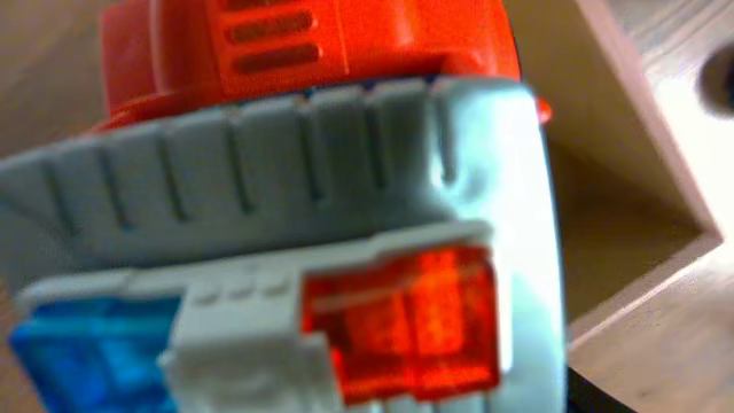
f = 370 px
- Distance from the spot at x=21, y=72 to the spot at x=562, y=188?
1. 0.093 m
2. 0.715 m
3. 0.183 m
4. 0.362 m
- 4
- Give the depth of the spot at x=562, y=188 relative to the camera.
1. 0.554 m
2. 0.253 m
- 2
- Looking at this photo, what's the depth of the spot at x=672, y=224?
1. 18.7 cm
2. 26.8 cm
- 1
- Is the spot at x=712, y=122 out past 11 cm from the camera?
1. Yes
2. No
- 1
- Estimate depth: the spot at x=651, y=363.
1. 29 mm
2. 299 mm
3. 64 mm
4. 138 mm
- 2
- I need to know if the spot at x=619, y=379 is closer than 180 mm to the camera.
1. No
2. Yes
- 1
